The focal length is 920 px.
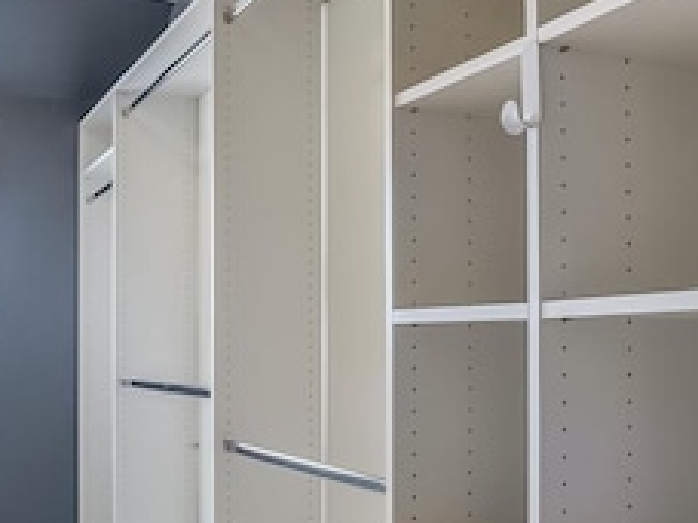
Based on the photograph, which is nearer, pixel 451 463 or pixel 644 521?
pixel 644 521

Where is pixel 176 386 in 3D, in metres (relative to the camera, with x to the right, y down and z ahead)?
(-0.54, 0.39, 2.79)

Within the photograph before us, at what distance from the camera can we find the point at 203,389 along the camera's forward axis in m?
2.65

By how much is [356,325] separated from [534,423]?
4.17ft

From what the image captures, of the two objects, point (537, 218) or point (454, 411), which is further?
point (454, 411)

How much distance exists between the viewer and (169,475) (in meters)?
3.49

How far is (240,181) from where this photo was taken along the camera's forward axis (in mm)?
2551

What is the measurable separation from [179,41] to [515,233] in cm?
156

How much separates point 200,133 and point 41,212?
99 centimetres

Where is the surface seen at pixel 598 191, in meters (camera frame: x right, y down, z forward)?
(0.34, -0.09, 1.35)

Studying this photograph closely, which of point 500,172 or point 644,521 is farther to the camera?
point 500,172

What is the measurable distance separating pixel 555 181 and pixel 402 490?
0.60 meters

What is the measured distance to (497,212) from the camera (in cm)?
172

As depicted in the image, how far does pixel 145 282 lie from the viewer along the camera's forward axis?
340 centimetres

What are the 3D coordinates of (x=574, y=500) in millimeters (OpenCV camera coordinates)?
(305, 335, 1287)

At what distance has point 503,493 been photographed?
1670mm

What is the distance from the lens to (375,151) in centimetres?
253

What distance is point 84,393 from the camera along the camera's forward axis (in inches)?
156

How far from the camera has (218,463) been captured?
8.18ft

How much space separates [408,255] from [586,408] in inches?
17.2

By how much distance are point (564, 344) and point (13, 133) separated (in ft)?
10.8
